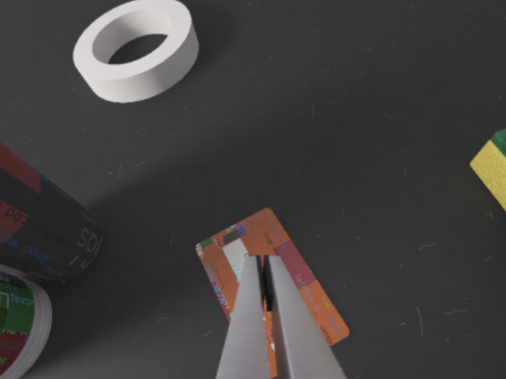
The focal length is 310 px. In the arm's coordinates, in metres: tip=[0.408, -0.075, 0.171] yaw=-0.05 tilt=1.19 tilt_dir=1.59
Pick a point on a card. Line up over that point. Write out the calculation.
Card: pixel (269, 240)
Going straight down, the gripper lands at: (274, 303)
Error right in the image: about 0.000 m
Error up in the image: about 0.037 m
Image right, in the arm's axes = (cos(yaw), sin(yaw)) = (cos(-0.05), sin(-0.05)) = (0.999, -0.050)
Image up, in the arm's axes = (-sin(yaw), cos(yaw)) = (0.050, 0.999)
Move = error right * image right + error up * image up = 0.000 * (0.999, -0.050) + 0.037 * (0.050, 0.999) = (0.002, 0.037) m
Goal = tip + move = (0.408, -0.075) + (0.002, 0.037) = (0.410, -0.038) m
Length of the move = sqrt(0.002^2 + 0.037^2) = 0.037 m
Lined up to begin with (within 0.02 m)? 0.037 >= 0.02, so no
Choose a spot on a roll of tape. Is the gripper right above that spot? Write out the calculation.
Roll of tape: pixel (147, 69)
Going straight down, the gripper lands at: (274, 303)
Error right in the image: about -0.085 m
Error up in the image: about 0.184 m
Image right, in the arm's axes = (cos(yaw), sin(yaw)) = (cos(-0.05), sin(-0.05)) = (0.999, -0.050)
Image up, in the arm's axes = (-sin(yaw), cos(yaw)) = (0.050, 0.999)
Move = error right * image right + error up * image up = -0.085 * (0.999, -0.050) + 0.184 * (0.050, 0.999) = (-0.076, 0.188) m
Goal = tip + move = (0.408, -0.075) + (-0.076, 0.188) = (0.332, 0.113) m
Length of the move = sqrt((-0.076)^2 + 0.188^2) = 0.203 m
Lined up (within 0.02 m)? 0.203 >= 0.02, so no
